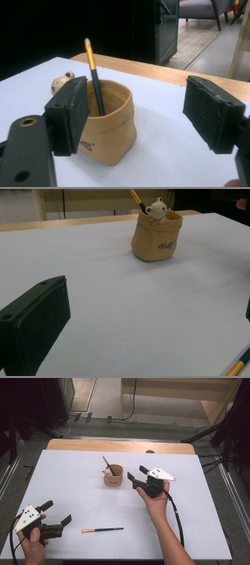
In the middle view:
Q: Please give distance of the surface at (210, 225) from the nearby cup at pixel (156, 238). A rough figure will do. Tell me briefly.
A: That's roughly 0.33 m.
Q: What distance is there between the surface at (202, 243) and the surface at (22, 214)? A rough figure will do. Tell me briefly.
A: Estimated: 2.49 m.
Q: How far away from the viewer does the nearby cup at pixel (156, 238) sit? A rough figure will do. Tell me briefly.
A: Roughly 0.30 m.
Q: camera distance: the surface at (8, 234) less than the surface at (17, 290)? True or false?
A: False
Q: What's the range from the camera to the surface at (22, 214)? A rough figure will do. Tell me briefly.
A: The depth is 2.31 m.
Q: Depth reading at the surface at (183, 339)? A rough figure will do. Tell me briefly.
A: About 0.20 m.
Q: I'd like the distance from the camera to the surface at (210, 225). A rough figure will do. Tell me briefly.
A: 0.53 m or so.
